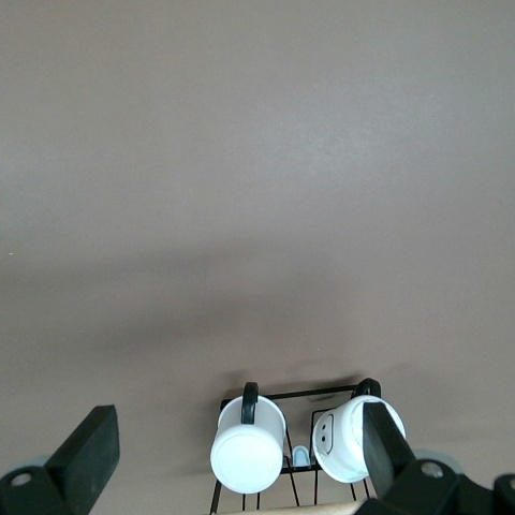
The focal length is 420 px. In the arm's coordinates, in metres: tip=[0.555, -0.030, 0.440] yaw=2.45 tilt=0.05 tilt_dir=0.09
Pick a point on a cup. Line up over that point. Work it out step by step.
Cup: at (250, 435)
Going straight down, the gripper lands at: (269, 254)
Offset right in the picture ≈ -0.021 m
Offset up in the picture ≈ -0.196 m
Picture right, in the arm's axes = (cos(yaw), sin(yaw)) = (cos(2.45), sin(2.45)) = (-0.770, 0.638)
Picture up, in the arm's axes = (-sin(yaw), cos(yaw)) = (-0.638, -0.770)
Move = offset right · picture right + offset up · picture up = -0.021 · (-0.770, 0.638) + (-0.196) · (-0.638, -0.770) = (0.141, 0.138) m
Goal = tip + move = (0.555, -0.030) + (0.141, 0.138) = (0.696, 0.108) m
Length of the move = √(0.141² + 0.138²) = 0.197 m
Lined up before moving (within 0.02 m)? 0.197 ≥ 0.02, so no
